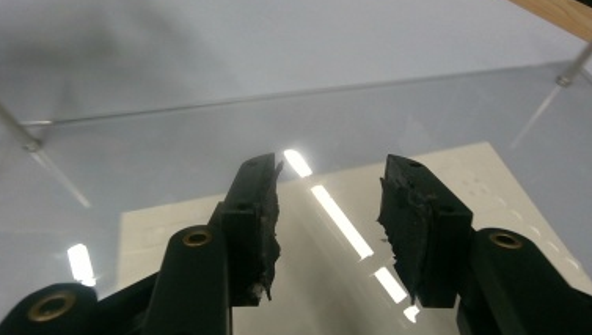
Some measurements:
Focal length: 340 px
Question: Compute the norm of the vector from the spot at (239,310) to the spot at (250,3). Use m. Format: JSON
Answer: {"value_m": 0.223}

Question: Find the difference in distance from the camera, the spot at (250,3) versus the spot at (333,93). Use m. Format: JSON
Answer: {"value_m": 0.060}

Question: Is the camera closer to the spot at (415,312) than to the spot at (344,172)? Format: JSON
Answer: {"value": true}

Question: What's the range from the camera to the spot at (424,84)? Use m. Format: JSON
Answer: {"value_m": 0.207}

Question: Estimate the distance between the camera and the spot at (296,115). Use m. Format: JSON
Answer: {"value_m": 0.190}

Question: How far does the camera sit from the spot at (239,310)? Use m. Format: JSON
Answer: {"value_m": 0.129}

